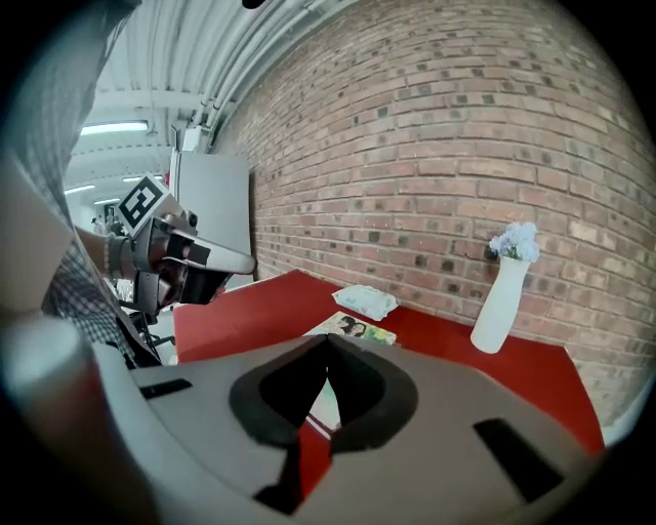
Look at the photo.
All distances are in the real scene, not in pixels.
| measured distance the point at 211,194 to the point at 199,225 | 21.7 centimetres |
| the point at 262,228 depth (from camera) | 108.2 centimetres |
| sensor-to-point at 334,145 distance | 56.6 centimetres |
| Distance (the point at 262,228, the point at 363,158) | 84.8 centimetres |
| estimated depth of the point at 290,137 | 73.2 centimetres |
